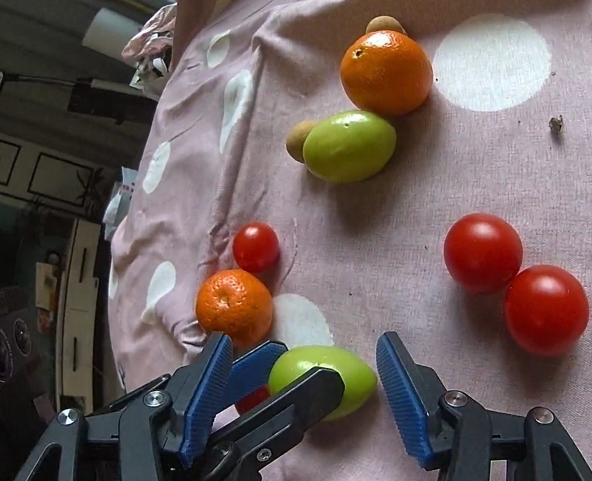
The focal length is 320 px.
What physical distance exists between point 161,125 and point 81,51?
45.25 inches

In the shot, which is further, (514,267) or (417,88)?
(417,88)

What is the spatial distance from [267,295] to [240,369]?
4.5cm

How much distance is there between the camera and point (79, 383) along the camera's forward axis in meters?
1.518

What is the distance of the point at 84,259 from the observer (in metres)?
1.696

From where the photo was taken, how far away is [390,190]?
0.144m

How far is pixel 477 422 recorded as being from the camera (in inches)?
2.33

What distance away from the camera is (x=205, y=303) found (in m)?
0.157

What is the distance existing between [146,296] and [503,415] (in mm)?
327

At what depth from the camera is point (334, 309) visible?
0.149m

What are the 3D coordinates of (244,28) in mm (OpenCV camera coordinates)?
(-56, -227, 280)

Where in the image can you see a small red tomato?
(253,399)

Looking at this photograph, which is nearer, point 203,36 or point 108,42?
point 203,36

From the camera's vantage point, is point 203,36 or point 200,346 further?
point 203,36

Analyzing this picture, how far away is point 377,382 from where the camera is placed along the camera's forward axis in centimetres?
12.3

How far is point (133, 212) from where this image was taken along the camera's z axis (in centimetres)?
39.3

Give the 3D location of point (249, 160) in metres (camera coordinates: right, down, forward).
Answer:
(-0.030, -0.052, 0.201)

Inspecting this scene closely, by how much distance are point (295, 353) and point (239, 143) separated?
0.139m
